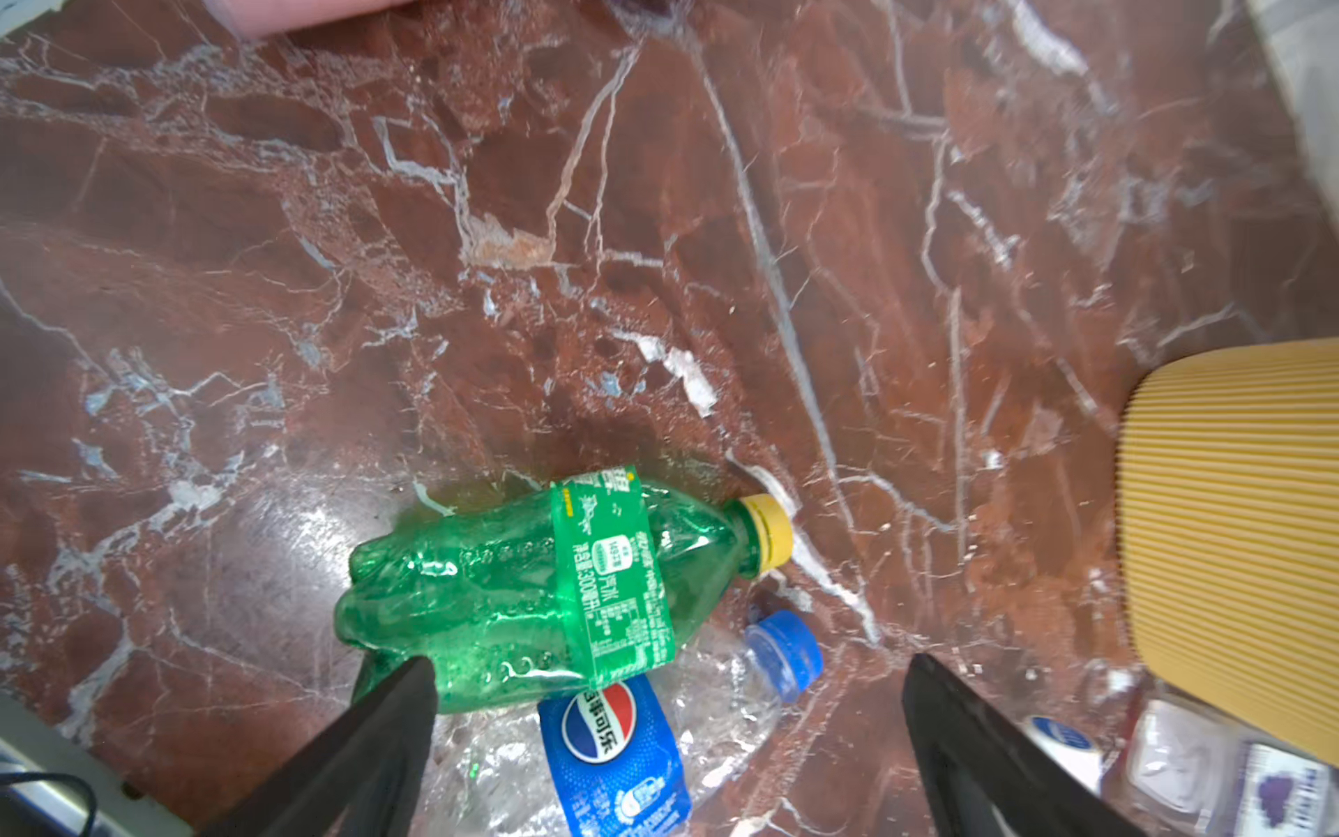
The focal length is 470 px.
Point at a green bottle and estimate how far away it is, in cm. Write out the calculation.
Position in the image: (551, 594)
Edge pixels: (368, 650), (787, 520)
Size in the image = sqrt((787 - 368)^2 + (650 - 520)^2) = 439 px
Real size: about 15.0 cm
Depth = focal length * real size / size in the image = 470 * 15.0 / 439 = 16.1 cm
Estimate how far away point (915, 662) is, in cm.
9.0
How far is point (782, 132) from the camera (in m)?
0.222
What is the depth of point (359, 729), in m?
0.074
